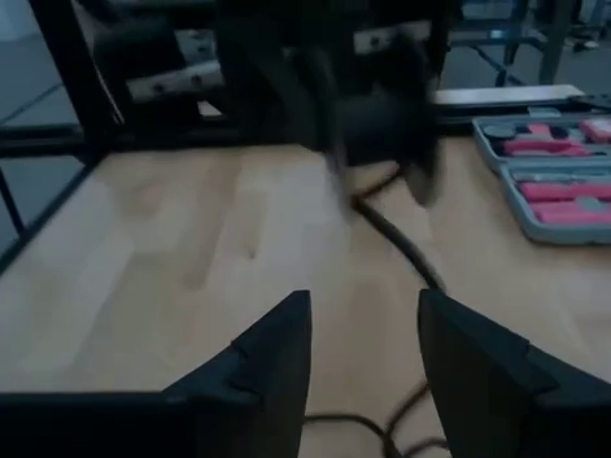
Moving straight along its axis, the tool tip reaches the level of the tool case at pixel (602,187) after 32.7 cm.
Aligning the TCP with the tool case at pixel (602,187) requires a shift to the right.
